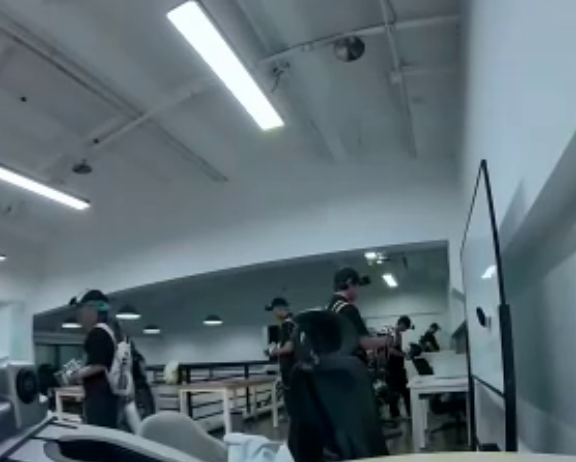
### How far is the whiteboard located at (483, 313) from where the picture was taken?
approximately 111 cm

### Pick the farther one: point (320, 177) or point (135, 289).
point (135, 289)

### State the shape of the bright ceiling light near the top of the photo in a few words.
A long, thin rectangle

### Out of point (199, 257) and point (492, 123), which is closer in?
point (492, 123)

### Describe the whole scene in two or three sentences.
Several people in dark shirts and caps stand working around tables in a large indoor room with a pale ceiling and long bright lights. A dark office chair is in the foreground, and a tall board with a black frame stands along the right-hand wall. The view is tilted, with much of the picture taken up by the ceiling.

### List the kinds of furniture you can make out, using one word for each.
Chair, table

